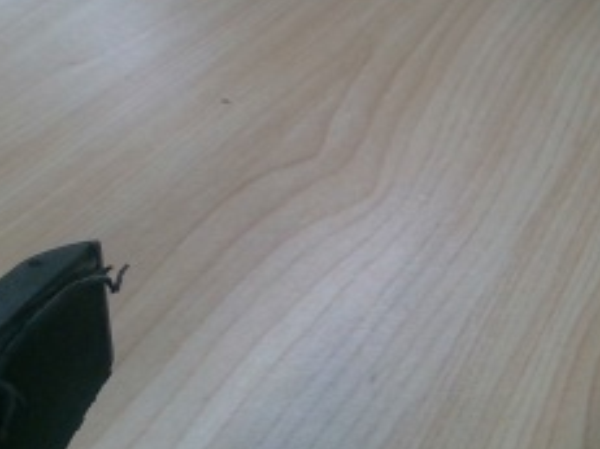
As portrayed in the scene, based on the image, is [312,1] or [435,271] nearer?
[435,271]

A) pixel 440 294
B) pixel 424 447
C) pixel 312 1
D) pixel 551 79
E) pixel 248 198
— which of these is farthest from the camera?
pixel 312 1

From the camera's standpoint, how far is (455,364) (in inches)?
6.12

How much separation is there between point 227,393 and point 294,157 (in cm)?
8.6

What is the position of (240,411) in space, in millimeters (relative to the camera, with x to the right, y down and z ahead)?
(-16, 50, 149)

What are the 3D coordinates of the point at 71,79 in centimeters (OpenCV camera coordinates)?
(-9.1, -5.8, 22.4)

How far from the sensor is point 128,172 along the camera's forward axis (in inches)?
7.70

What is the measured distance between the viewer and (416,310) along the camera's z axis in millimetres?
165

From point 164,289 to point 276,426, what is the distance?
0.175ft

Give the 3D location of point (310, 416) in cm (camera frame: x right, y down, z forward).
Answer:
(0.3, 5.1, 14.8)

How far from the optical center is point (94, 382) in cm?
8.7

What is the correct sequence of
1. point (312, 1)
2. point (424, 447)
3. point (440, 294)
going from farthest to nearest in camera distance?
point (312, 1) > point (440, 294) > point (424, 447)

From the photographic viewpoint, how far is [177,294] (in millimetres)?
168

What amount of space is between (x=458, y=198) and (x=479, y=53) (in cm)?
7.8

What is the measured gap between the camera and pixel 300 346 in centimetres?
15.9

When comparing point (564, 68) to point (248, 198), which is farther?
point (564, 68)

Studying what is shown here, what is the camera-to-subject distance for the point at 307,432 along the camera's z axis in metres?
0.146

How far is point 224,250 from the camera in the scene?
0.177 meters

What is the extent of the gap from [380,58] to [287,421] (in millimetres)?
149

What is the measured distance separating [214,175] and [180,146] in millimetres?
19

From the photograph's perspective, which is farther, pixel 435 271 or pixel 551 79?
pixel 551 79

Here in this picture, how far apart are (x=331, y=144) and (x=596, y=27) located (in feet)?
0.439

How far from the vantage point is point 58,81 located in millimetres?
223
